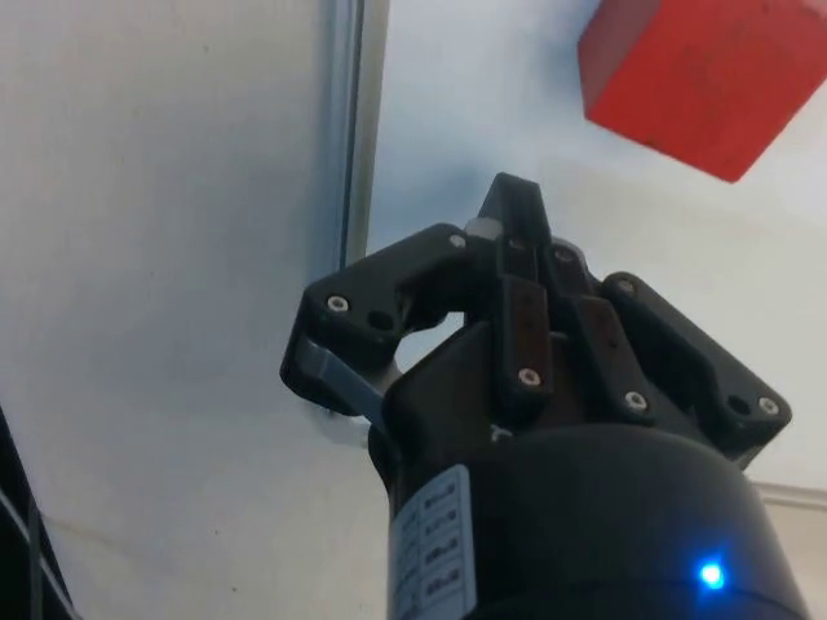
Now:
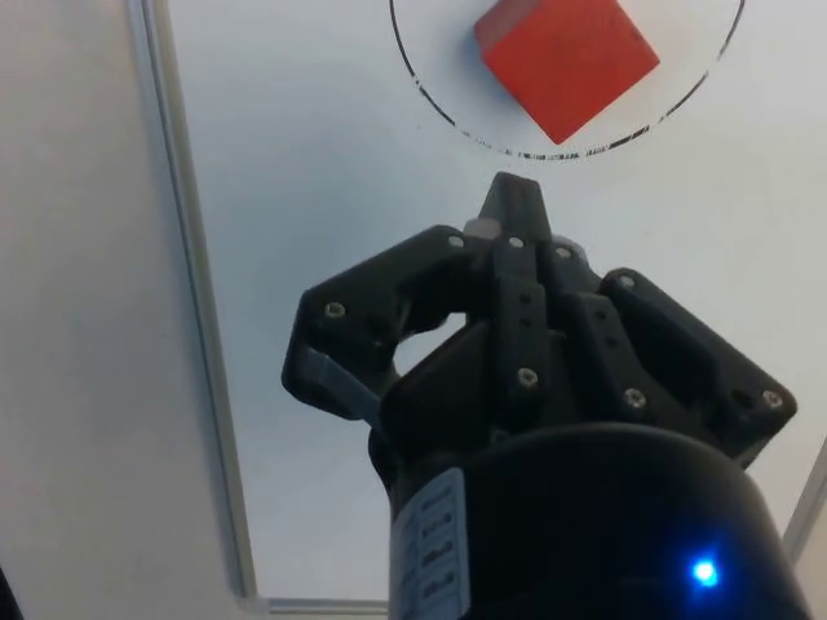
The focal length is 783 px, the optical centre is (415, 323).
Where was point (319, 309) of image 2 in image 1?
moved
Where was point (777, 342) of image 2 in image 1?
out of view
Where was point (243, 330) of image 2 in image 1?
out of view
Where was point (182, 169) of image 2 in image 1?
out of view
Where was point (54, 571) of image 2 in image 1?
[17, 335]
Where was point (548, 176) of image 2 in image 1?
out of view
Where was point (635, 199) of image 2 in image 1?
out of view
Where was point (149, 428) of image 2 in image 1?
[185, 91]
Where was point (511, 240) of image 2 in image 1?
moved
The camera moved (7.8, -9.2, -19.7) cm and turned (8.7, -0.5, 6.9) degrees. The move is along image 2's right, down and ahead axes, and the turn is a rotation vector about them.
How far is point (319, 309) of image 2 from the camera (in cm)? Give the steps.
Same point in image 1: it moved, so can't triangulate
Estimated depth ~ 15.4 cm
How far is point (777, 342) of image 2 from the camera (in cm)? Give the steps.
Same point in image 1: out of view, so can't triangulate
Estimated depth ~ 44.2 cm
